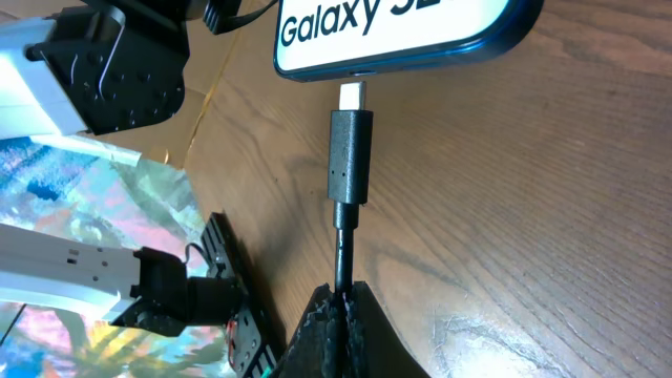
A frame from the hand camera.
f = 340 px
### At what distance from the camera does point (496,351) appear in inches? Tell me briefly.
Maybe 9.0 inches.

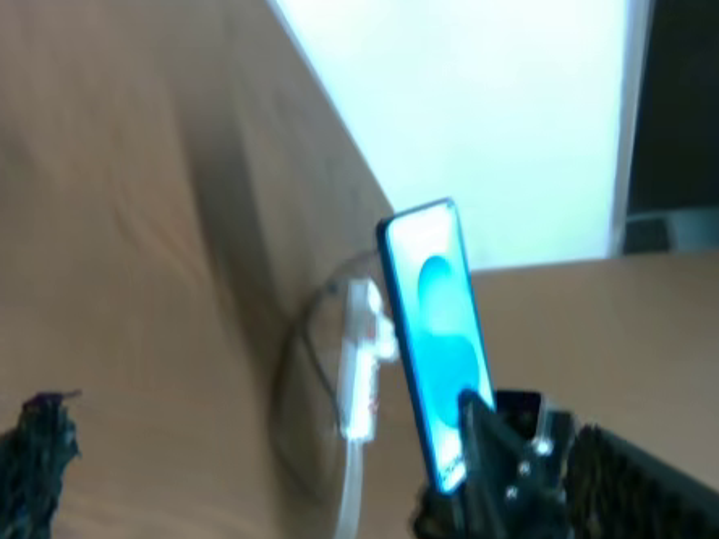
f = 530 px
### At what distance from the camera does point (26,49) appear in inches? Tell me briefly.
Maybe 10.8 inches.

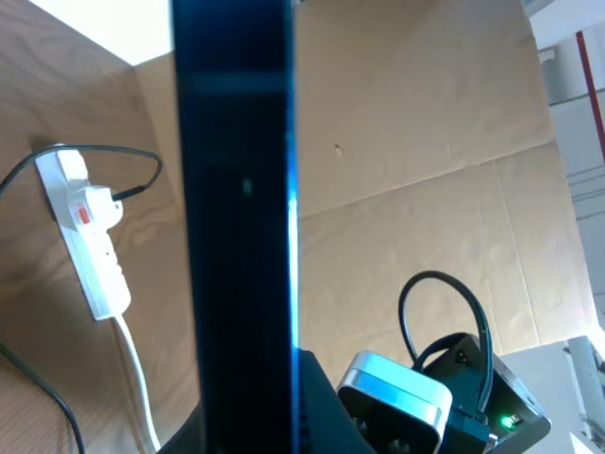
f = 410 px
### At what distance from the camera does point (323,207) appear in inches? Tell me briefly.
Maybe 35.0 inches.

